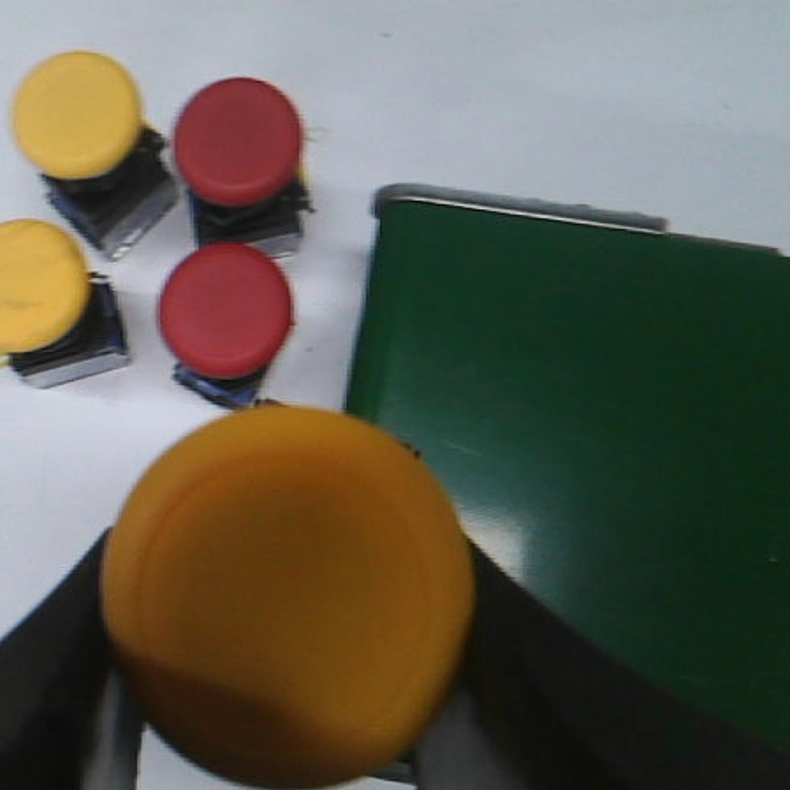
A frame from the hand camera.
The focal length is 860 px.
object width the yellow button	3.9 centimeters.
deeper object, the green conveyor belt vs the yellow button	The green conveyor belt.
